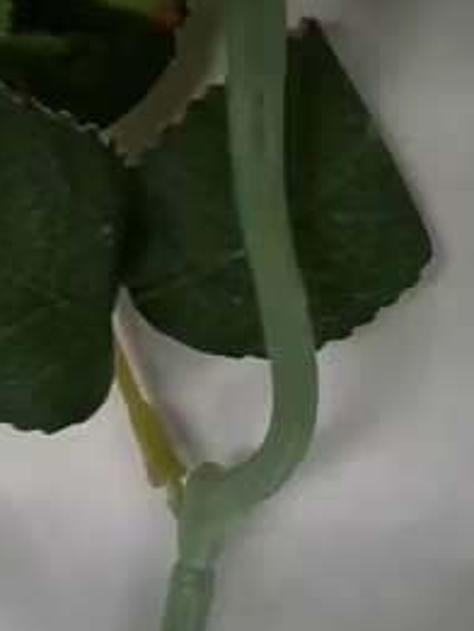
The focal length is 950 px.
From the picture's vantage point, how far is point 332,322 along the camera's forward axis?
0.11m

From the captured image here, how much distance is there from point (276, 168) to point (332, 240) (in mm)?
12

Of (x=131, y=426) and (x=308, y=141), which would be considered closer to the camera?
(x=308, y=141)

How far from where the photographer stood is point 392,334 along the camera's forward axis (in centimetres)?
11.5

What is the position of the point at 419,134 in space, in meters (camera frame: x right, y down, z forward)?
(0.020, -0.020, 0.103)

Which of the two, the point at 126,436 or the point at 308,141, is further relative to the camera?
the point at 126,436

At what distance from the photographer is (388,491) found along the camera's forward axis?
0.12 m

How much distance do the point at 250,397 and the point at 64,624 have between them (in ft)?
0.16

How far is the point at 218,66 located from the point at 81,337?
32mm

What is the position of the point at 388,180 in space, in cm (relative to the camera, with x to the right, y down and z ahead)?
(1.6, -1.5, 10.2)

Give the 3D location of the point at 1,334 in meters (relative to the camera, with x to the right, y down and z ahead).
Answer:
(-0.023, 0.002, 0.093)

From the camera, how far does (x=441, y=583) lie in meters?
0.13

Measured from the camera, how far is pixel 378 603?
134 mm

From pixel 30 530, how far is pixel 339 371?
50 millimetres

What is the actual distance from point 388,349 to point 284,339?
0.66 inches

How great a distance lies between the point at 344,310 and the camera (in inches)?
4.25

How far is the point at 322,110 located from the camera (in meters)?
0.10

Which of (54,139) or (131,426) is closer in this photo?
(54,139)

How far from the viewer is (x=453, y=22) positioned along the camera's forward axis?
0.10 metres

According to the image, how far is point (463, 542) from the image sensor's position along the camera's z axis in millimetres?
127
